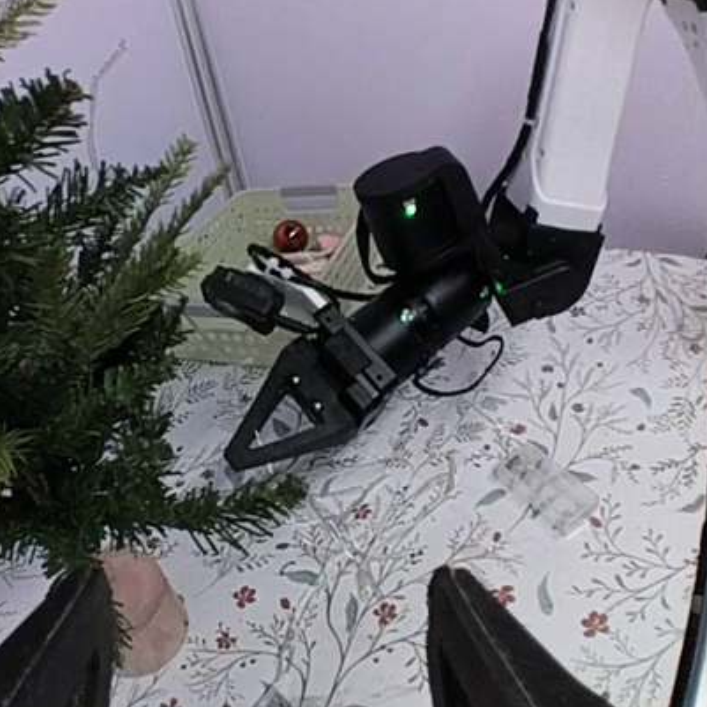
Would lining up on the tree @ (39, 295) mean heading right? Answer yes or no.
No
What's the remaining forward stroke to the tree @ (39, 295)?
0.122 m
